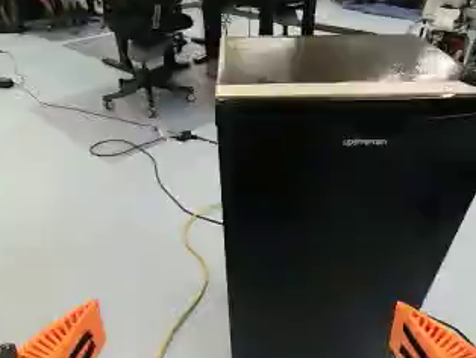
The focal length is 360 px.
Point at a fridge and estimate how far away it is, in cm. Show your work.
Pixel: (346, 237)
Edge pixels: (222, 207), (473, 198)
Size in the image = √((473 - 222)² + (207 - 198)²) = 251 px
Physical size ≈ 44.9 cm
Distance from the camera = focal length · physical size / size in the image = 360 · 44.9 / 251 = 64.4 cm
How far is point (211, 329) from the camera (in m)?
1.13
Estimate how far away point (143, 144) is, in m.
2.10
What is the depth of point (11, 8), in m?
4.48
